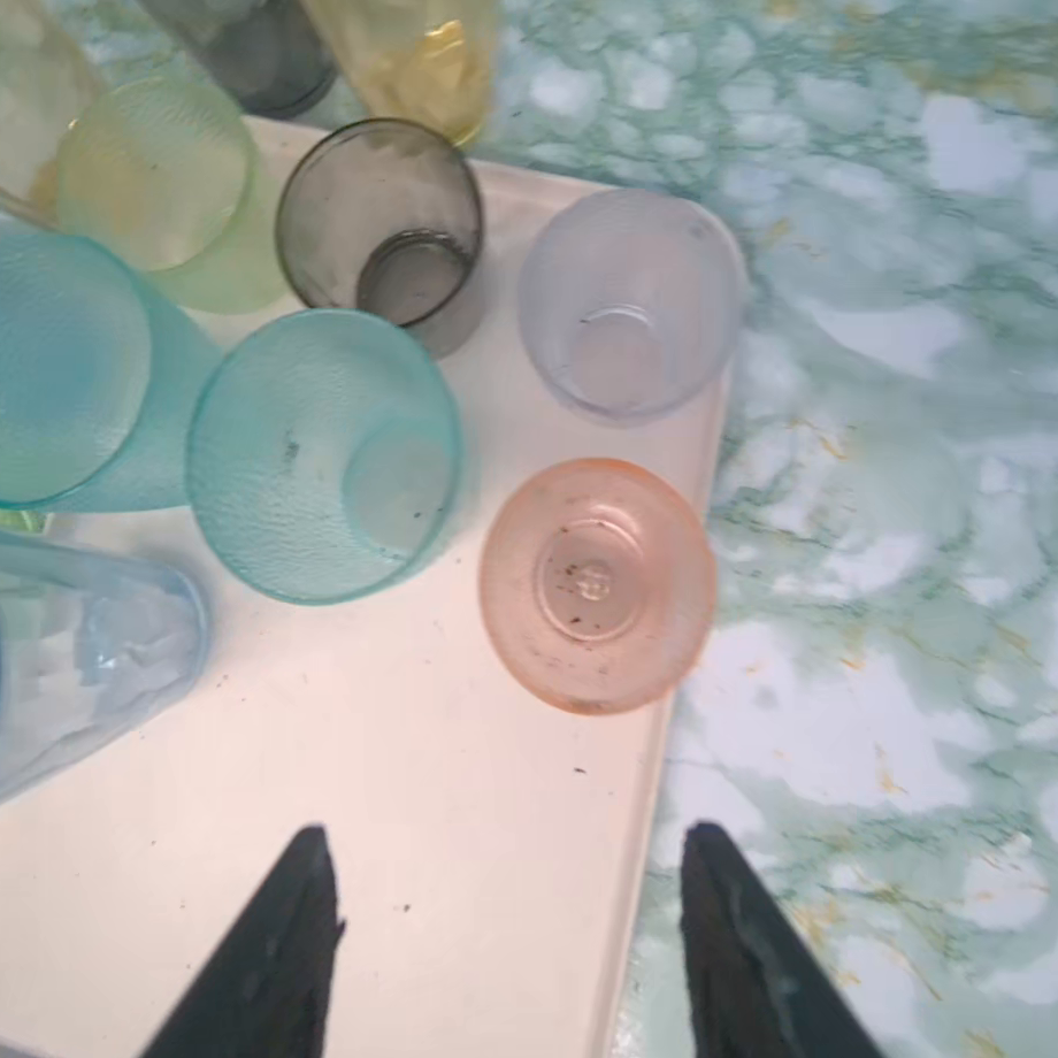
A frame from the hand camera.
The physical width of the teal tumbler at column 323, row 429 comes out to 3 inches.
The range from the camera to the teal tumbler at column 323, row 429 is 9 inches.
